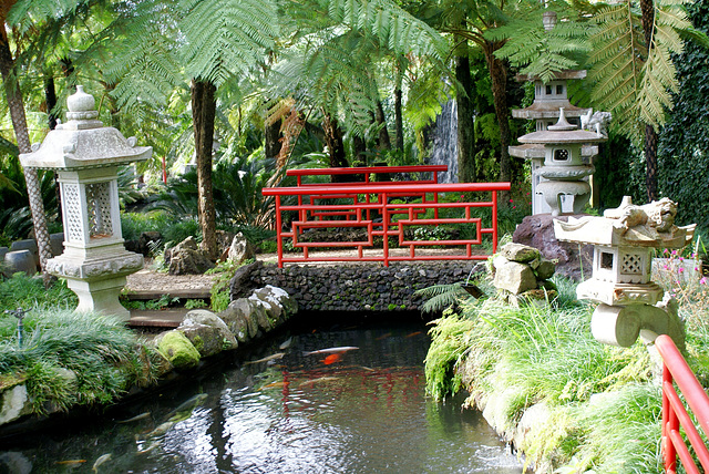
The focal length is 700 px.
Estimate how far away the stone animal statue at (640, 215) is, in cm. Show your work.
Edges: (603, 213), (675, 215)
Physical span ~ 37.4 cm
Span in the image = sqrt((675 - 603)**2 + (215 - 213)**2) = 72 px
Distance from the camera = focal length * physical span / span in the image = 700 * 37.4 / 72 = 363.6 cm
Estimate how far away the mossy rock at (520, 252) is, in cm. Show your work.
Edges: (500, 249), (540, 256)
Physical span ~ 32.9 cm
Span in the image = sqrt((540 - 500)**2 + (256 - 249)**2) = 41 px
Distance from the camera = focal length * physical span / span in the image = 700 * 32.9 / 41 = 561.7 cm
